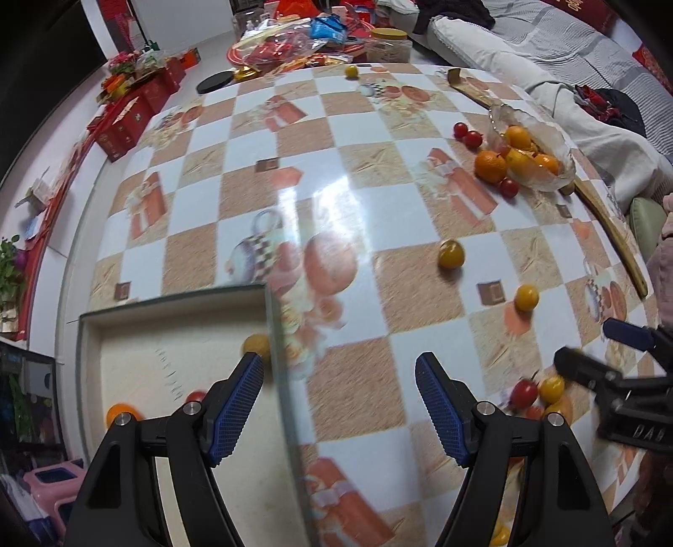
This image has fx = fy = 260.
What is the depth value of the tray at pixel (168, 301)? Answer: around 16.1 centimeters
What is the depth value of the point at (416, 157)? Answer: around 23.7 centimeters
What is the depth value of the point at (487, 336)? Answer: around 17.4 centimeters
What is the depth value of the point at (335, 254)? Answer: around 20.3 centimeters
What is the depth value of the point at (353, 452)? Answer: around 15.2 centimeters
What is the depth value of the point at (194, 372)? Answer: around 16.9 centimeters
